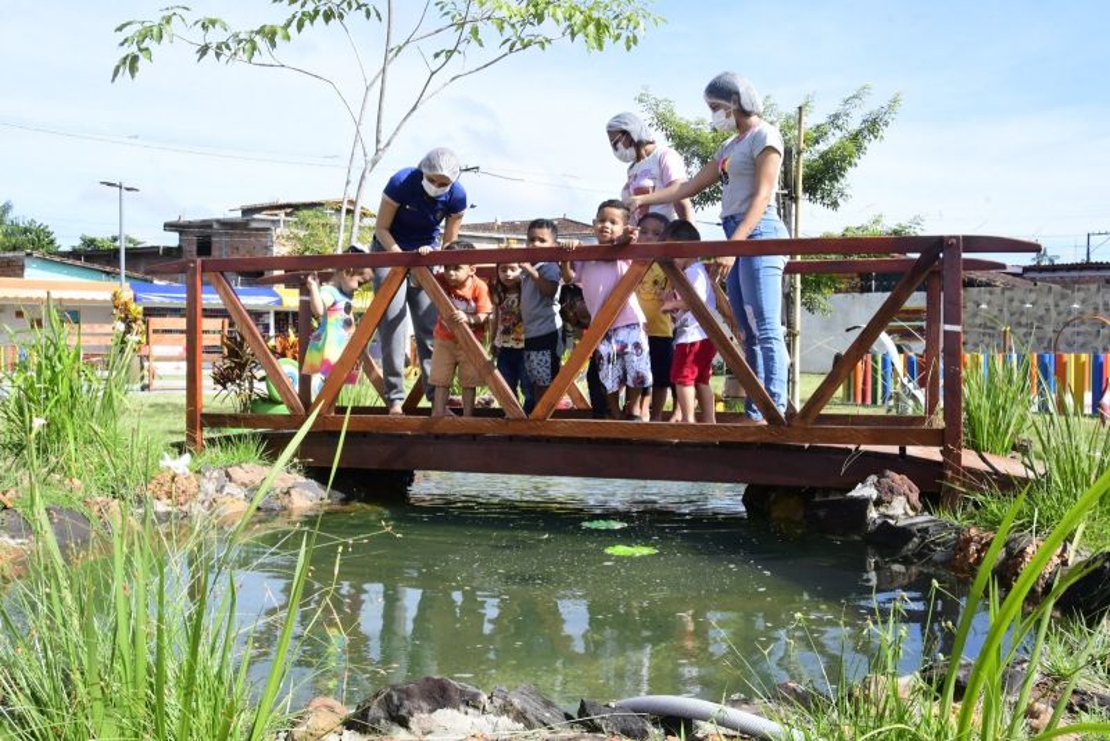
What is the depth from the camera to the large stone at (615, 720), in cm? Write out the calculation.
Edge pixels: (577, 710), (651, 733)
Actual span parallel to the image plane: about 17.9 cm
Span in the image = sqrt((651 - 577)^2 + (733 - 710)^2) = 77 px
Focal length: about 1150 px
Depth = focal length * actual span / span in the image = 1150 * 17.9 / 77 = 267.3 cm
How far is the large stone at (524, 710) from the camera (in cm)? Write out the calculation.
Edge pixels: (494, 688), (566, 726)
Actual span parallel to the image plane: about 19.5 cm
Span in the image = sqrt((566 - 494)^2 + (726 - 688)^2) = 81 px
Depth = focal length * actual span / span in the image = 1150 * 19.5 / 81 = 276.9 cm
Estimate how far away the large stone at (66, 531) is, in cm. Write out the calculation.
Edge pixels: (49, 522), (90, 523)
Actual span parallel to the image plane: about 17.7 cm
Span in the image = sqrt((90 - 49)^2 + (523 - 522)^2) = 41 px
Depth = focal length * actual span / span in the image = 1150 * 17.7 / 41 = 496.5 cm
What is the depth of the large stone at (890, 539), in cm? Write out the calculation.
Edge pixels: (868, 528), (914, 542)
Actual span parallel to the image plane: about 22.2 cm
Span in the image = sqrt((914 - 868)^2 + (542 - 528)^2) = 48 px
Depth = focal length * actual span / span in the image = 1150 * 22.2 / 48 = 531.9 cm
